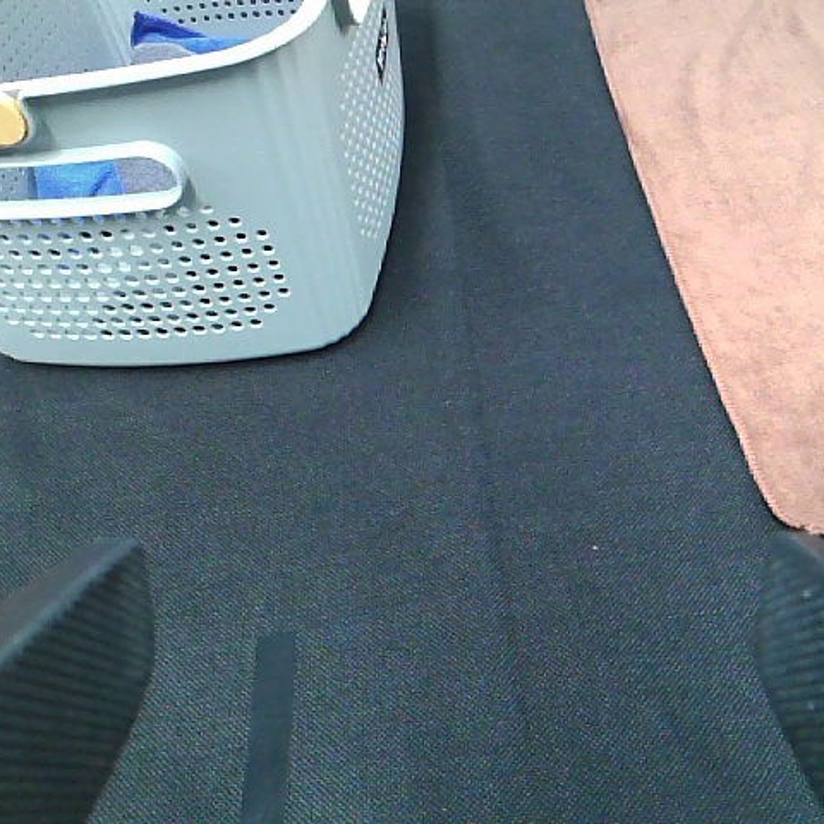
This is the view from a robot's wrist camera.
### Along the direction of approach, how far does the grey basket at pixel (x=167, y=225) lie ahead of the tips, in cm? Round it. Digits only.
30

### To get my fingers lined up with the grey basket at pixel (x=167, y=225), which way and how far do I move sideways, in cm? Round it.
left 13

